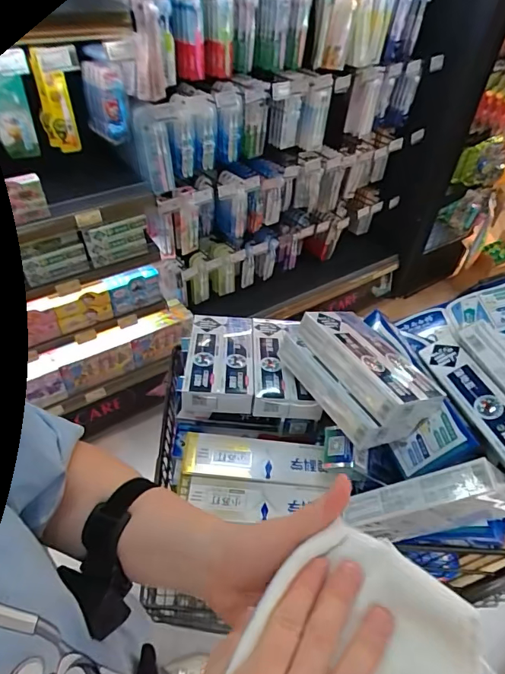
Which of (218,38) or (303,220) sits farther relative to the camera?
(303,220)

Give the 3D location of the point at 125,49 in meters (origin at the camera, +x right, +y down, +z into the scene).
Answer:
(-0.308, -0.693, 1.064)

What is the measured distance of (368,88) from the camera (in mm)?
1675

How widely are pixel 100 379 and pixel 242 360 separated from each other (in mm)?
1144

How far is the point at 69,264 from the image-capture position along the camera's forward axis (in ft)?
4.347

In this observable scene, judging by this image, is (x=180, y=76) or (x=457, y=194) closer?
(x=180, y=76)

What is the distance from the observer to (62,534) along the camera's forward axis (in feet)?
1.248

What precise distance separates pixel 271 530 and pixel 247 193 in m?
1.484

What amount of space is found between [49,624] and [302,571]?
0.160m

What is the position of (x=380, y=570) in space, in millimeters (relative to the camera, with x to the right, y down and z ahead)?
(80, 145, 274)

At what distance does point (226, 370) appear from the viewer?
0.665 metres

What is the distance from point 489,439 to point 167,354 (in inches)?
54.05

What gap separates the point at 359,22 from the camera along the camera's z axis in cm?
145.9

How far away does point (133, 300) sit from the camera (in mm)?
1565

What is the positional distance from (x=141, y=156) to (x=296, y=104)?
642 millimetres

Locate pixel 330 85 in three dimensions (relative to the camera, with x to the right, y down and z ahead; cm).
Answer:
(27.7, -89.4, 156.7)

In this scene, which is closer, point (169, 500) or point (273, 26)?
point (169, 500)

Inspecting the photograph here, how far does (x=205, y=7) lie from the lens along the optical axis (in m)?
1.164

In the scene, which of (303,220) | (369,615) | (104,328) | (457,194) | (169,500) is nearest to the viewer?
(369,615)

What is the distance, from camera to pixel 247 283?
2033 mm

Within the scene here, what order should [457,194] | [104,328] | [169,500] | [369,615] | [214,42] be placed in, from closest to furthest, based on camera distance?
[369,615] < [169,500] < [214,42] < [104,328] < [457,194]

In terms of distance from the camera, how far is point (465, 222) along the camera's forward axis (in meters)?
2.392

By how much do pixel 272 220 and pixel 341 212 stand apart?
0.477 meters
